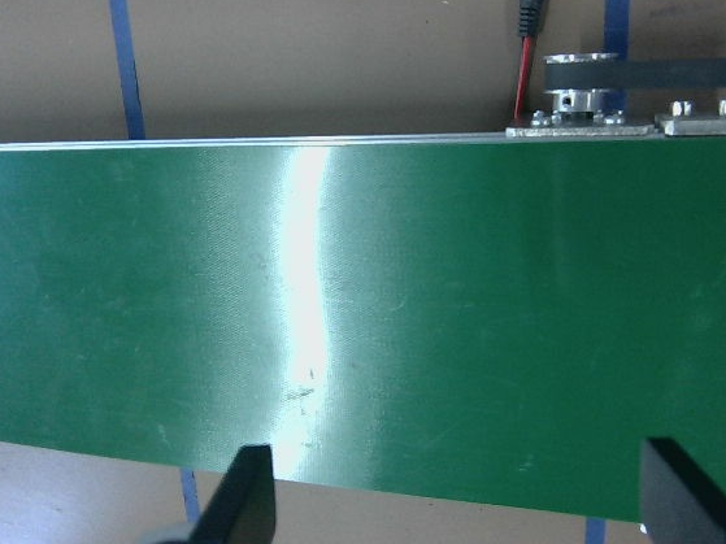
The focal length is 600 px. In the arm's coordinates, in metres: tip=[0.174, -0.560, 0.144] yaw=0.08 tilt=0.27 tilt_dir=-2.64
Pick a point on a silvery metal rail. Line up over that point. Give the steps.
Silvery metal rail: at (248, 142)
Spot straight below the gripper: (486, 349)
Gap right in the image ~ -0.092 m
Gap up in the image ~ 0.079 m
Image right, in the arm's axes = (cos(yaw), sin(yaw)) = (cos(0.08), sin(0.08)) = (0.997, 0.080)
Image up, in the arm's axes = (-sin(yaw), cos(yaw)) = (-0.080, 0.997)
Move = gap right * image right + gap up * image up = -0.092 * (0.997, 0.080) + 0.079 * (-0.080, 0.997) = (-0.098, 0.071) m
New position = tip + move = (0.174, -0.560) + (-0.098, 0.071) = (0.076, -0.489) m
Distance to move = sqrt((-0.098)**2 + 0.071**2) = 0.121 m
Lined up already (within 0.02 m)? 0.121 >= 0.02, so no
